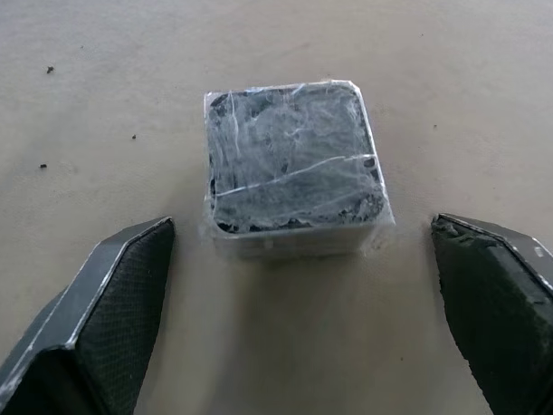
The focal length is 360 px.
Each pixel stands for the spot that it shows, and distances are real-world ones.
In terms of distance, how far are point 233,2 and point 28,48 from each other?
83mm

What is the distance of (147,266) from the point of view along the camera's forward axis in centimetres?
7.9

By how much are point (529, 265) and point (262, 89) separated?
0.072 metres

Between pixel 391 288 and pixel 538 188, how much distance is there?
2.41 inches

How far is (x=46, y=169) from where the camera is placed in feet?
0.370

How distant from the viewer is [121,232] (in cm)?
8.3

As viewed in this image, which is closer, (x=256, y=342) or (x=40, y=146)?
(x=256, y=342)

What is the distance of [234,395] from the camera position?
3.39 inches

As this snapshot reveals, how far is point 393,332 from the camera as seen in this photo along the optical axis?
0.094m

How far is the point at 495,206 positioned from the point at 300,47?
8.9cm

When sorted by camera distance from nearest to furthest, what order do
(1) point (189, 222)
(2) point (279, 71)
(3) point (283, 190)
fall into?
(3) point (283, 190), (1) point (189, 222), (2) point (279, 71)

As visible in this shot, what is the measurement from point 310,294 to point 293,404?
0.027m

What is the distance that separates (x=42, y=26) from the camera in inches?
5.55

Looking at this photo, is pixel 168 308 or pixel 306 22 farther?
pixel 306 22

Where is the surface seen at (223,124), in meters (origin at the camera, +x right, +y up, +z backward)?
(-0.014, 0.021, -0.092)

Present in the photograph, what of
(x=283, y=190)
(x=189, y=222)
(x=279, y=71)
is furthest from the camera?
(x=279, y=71)

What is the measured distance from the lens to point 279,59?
0.136 metres

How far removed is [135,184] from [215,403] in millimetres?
67

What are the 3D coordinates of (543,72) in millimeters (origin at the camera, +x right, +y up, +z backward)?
(100, 50, -134)

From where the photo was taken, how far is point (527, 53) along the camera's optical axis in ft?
0.454

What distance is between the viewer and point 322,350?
91 mm

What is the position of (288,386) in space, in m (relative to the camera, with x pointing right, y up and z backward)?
(0.003, -0.044, -0.087)
